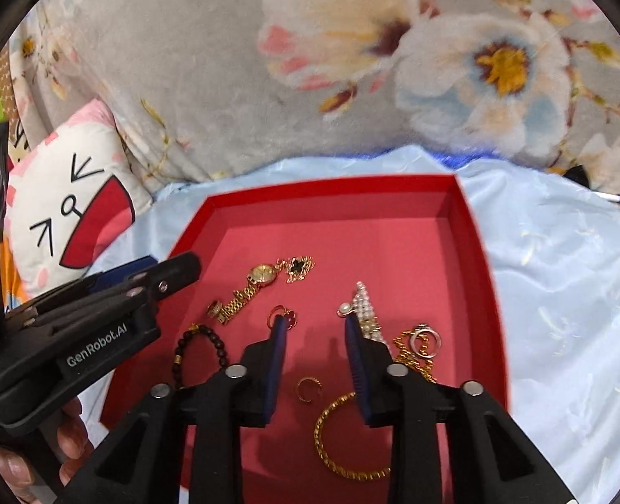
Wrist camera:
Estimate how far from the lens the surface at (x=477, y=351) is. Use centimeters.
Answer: 12.0 cm
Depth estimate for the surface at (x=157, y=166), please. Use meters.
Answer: 0.416 m
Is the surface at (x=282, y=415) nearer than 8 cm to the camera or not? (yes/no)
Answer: No
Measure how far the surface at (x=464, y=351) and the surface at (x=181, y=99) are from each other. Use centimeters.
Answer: 42.8 cm
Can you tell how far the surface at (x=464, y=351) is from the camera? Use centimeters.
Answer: 13.3 cm
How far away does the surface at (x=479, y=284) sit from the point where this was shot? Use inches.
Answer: 5.1 in
